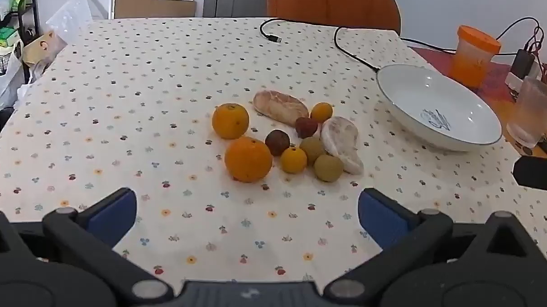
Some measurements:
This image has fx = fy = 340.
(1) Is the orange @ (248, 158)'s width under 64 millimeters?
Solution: yep
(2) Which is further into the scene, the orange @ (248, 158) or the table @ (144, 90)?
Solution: table
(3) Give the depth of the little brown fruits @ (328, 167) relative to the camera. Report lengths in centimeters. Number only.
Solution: 31.2
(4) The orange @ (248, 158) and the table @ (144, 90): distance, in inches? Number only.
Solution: 7.6
